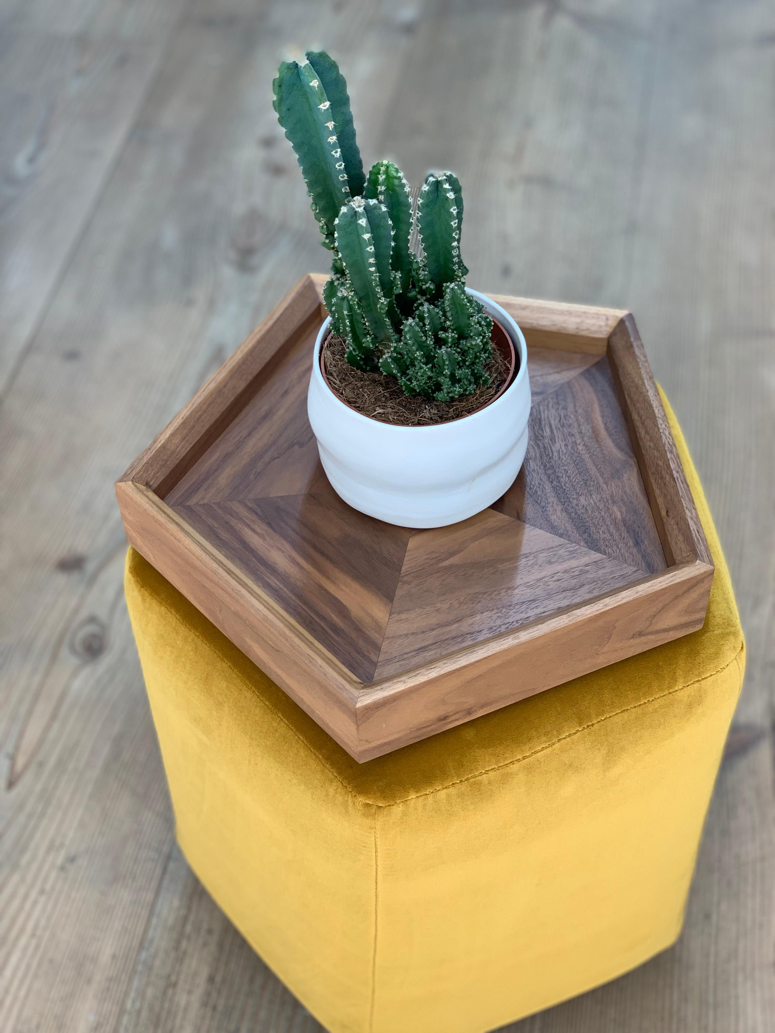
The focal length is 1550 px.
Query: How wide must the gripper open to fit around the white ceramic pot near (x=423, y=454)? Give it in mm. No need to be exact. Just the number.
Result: 135
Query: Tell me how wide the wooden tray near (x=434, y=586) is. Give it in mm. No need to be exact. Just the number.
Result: 335
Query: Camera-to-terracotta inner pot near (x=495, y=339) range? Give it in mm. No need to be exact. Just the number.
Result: 924
